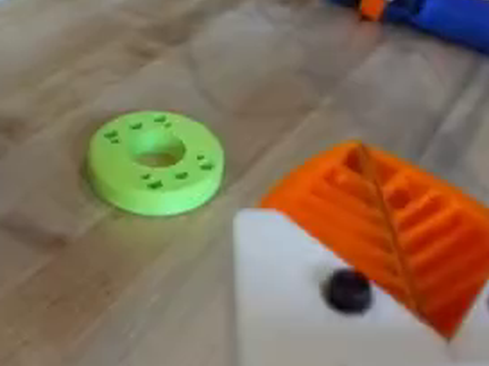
the green disc seen at x=154, y=149_width (cm) = 8
the green disc seen at x=154, y=149 camera range (cm) = 43
